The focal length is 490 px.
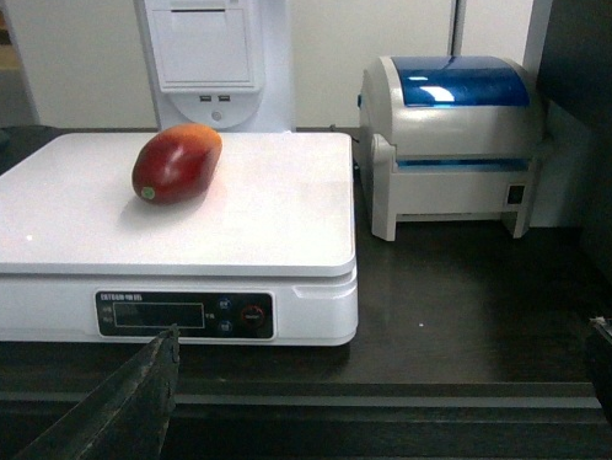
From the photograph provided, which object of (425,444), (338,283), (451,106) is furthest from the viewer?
(451,106)

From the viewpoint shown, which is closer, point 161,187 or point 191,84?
point 161,187

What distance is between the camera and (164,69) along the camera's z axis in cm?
60.9

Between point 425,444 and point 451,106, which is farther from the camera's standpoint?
point 451,106

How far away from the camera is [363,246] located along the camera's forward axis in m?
0.54

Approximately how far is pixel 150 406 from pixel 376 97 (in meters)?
0.47

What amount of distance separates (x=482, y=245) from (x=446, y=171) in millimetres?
97

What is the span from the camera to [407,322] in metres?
0.43

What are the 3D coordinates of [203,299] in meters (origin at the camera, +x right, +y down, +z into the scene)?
(-0.074, 0.051, 0.363)

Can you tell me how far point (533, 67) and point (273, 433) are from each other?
426 millimetres

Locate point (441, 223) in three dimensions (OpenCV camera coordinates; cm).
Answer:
(15.8, -0.8, 57.2)

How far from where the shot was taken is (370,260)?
0.52 meters

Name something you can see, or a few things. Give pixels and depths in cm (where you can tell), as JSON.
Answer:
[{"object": "scale", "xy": [76, 223]}, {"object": "white-and-blue label printer", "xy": [455, 142], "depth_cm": 48.2}, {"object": "mango", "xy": [176, 164], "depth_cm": 40.9}]

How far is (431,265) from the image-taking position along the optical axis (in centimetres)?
50.3

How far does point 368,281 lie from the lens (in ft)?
1.58

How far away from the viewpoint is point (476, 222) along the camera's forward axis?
1.872 ft

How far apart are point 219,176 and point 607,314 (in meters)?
0.38

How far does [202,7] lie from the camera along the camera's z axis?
569mm
